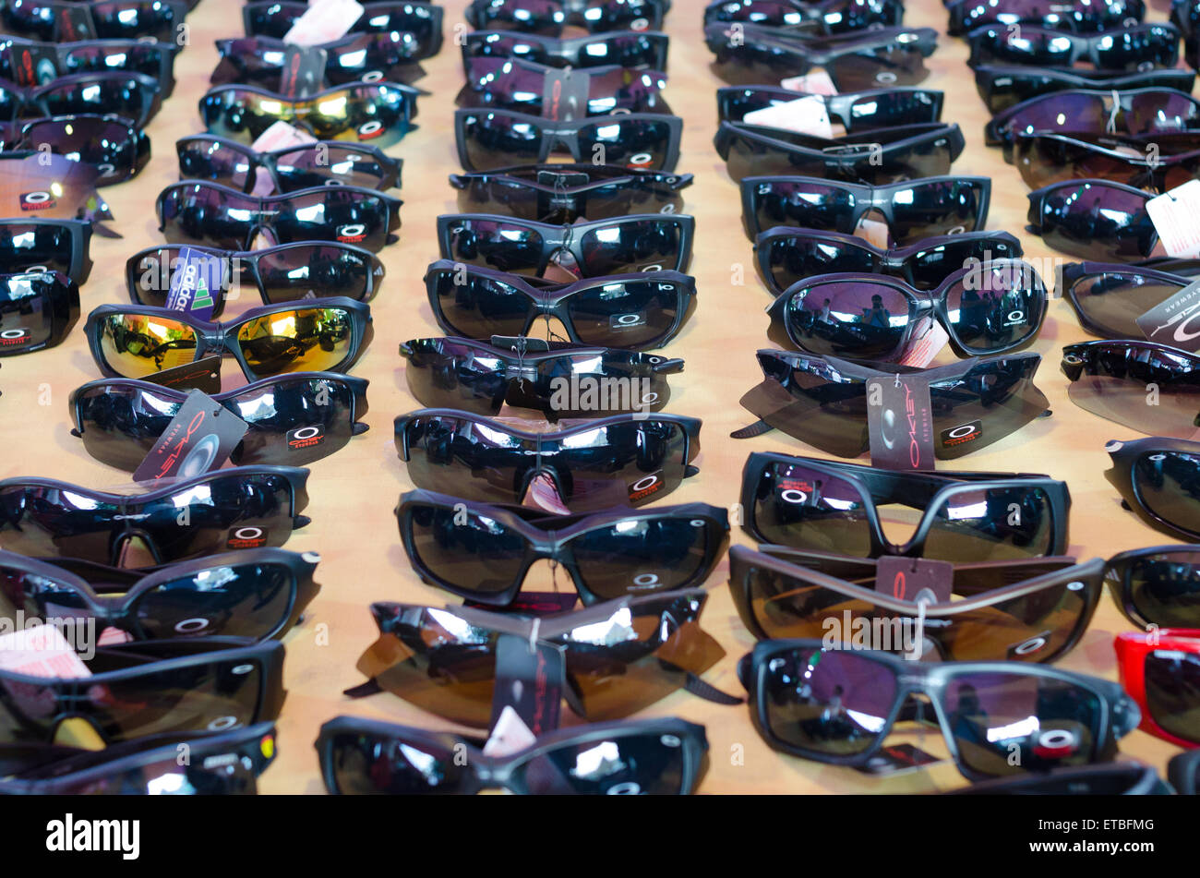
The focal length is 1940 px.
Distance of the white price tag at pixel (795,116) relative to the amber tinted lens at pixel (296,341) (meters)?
0.353
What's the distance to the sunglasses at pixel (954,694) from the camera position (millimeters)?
785
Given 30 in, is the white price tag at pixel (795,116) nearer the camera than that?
No
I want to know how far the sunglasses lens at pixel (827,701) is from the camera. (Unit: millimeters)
795
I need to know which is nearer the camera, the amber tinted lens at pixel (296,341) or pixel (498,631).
pixel (498,631)
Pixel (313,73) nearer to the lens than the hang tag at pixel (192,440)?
No
